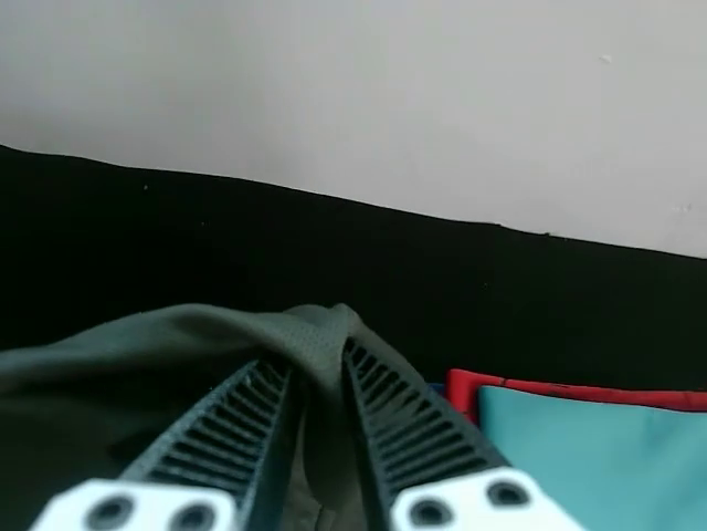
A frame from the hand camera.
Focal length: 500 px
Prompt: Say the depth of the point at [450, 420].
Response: The point at [450, 420] sits about 0.097 m away.

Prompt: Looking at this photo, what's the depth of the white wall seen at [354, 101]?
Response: 0.293 m, roughly.

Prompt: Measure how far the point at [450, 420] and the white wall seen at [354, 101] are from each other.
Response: ~0.235 m

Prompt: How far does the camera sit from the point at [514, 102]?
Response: 0.298 m or so.

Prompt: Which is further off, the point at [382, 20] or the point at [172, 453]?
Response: The point at [382, 20] is more distant.

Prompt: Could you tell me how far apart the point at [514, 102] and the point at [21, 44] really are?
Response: Around 0.280 m.

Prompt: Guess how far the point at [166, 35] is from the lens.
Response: It's about 0.276 m away.

